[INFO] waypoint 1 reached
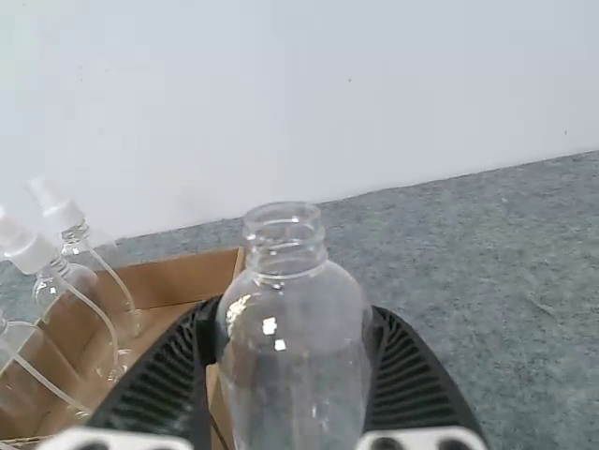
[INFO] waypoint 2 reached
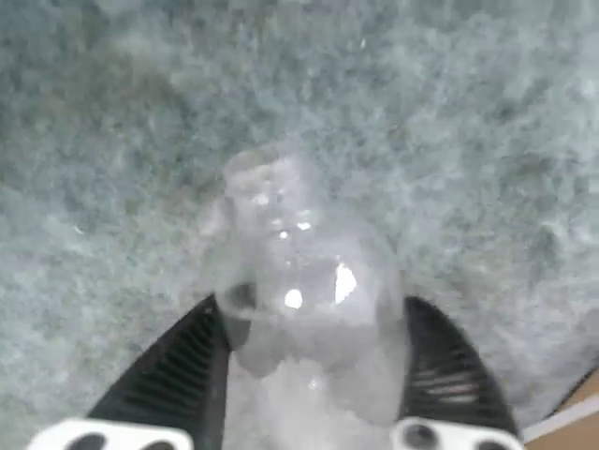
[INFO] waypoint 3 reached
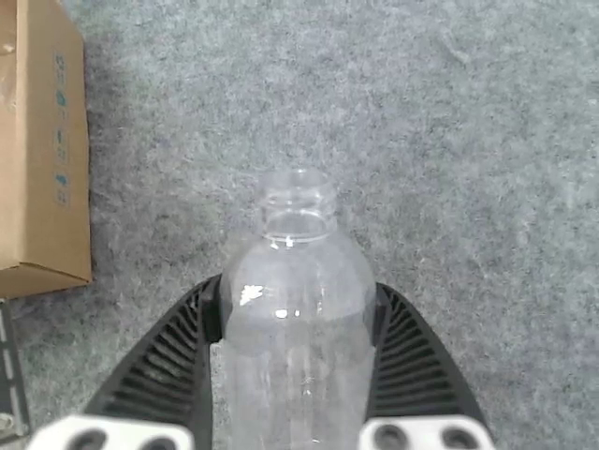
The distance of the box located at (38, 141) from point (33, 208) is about 3.4 centimetres.
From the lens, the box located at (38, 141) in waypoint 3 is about 19.0 centimetres away.
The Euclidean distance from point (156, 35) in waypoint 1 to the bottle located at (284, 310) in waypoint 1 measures 38.6 centimetres.
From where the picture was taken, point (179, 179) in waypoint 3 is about 23.7 centimetres away.
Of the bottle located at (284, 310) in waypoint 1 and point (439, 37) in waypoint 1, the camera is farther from point (439, 37) in waypoint 1.
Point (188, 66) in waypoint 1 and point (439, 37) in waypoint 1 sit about 24.8 centimetres from each other.
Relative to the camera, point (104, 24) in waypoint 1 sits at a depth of 39.7 centimetres.
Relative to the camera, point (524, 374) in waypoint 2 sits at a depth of 13.2 centimetres.
